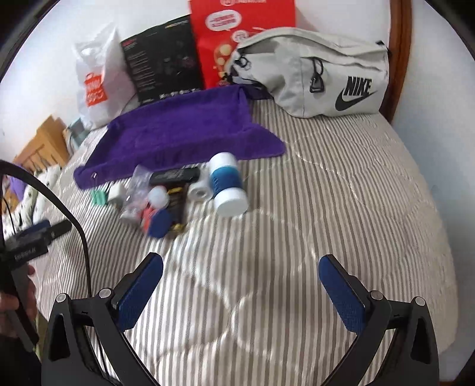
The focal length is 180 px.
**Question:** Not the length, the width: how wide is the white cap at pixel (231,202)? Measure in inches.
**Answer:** 1.4

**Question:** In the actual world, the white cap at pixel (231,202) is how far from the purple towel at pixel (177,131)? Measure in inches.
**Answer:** 8.6

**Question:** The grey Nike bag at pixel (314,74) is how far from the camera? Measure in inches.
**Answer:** 9.2

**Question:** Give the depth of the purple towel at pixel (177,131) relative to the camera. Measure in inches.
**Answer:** 12.5

